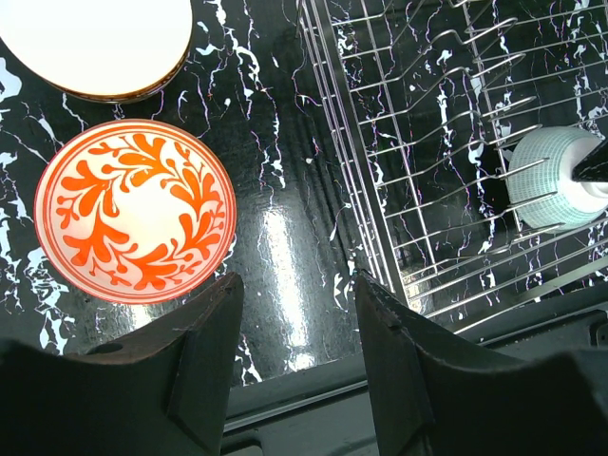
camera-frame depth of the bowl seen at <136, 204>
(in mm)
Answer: 267
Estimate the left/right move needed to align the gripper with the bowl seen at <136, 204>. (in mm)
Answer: left 121
